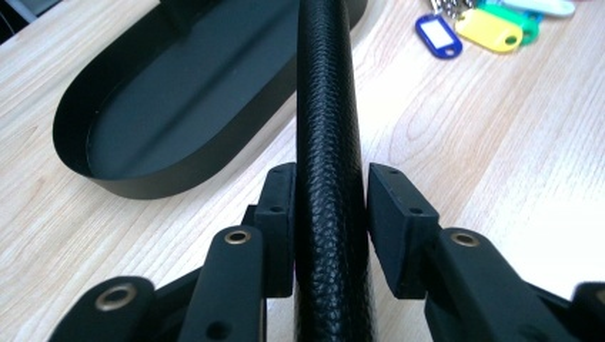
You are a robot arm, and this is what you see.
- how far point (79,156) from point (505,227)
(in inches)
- 11.4in
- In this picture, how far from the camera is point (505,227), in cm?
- 16.1cm
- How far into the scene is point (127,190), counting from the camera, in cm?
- 20.2cm
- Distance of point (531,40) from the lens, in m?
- 0.212m
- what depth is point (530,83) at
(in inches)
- 7.8in
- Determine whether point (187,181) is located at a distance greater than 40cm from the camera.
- no
